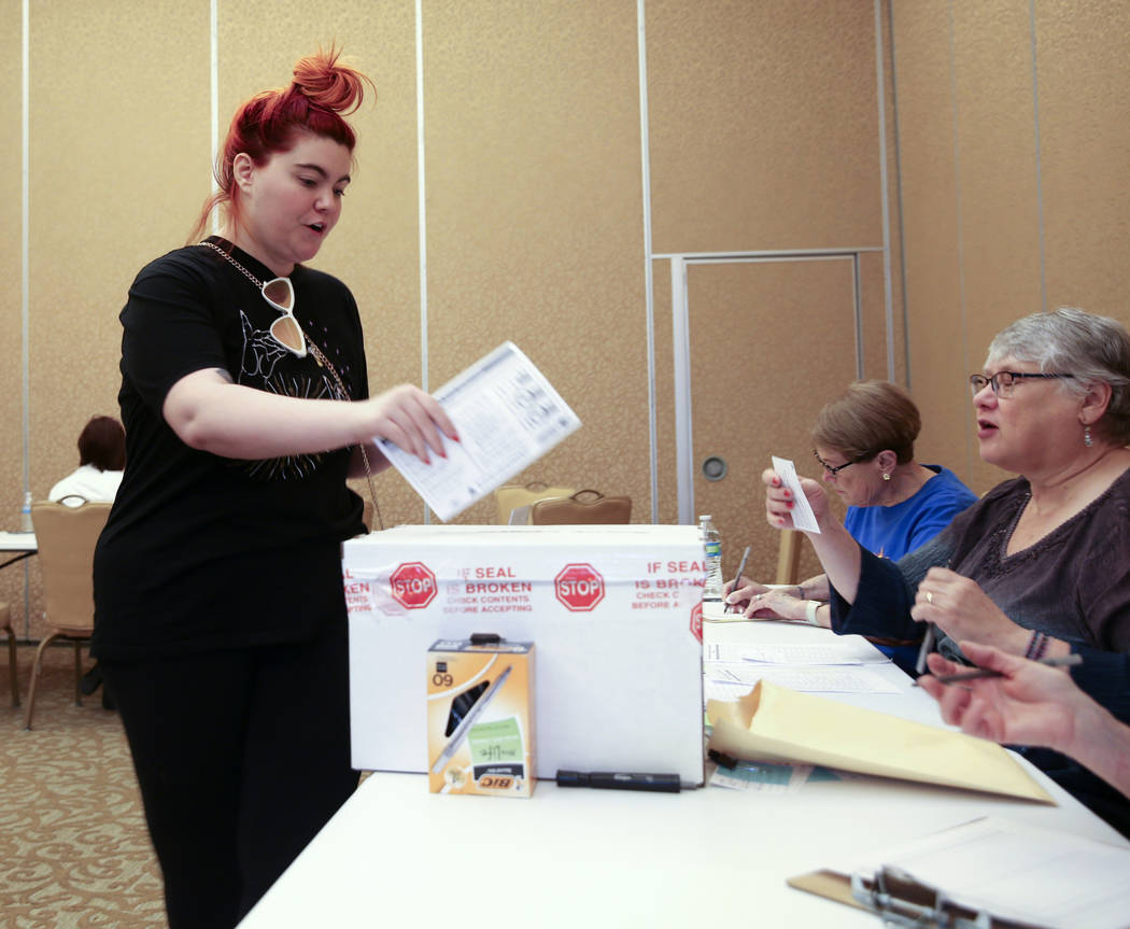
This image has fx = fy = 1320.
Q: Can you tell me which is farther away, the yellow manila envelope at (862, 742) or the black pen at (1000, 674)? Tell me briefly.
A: Looks like the yellow manila envelope.
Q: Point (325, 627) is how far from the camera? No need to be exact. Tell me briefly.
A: It's about 5 feet away.
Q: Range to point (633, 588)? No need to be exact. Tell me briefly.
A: 4 feet or so.
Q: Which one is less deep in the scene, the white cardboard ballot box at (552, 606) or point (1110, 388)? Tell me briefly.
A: That would be the white cardboard ballot box at (552, 606).
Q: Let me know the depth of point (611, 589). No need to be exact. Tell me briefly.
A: 4 feet or so.
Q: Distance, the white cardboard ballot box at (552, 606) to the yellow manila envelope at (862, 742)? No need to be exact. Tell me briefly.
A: About 1 foot.
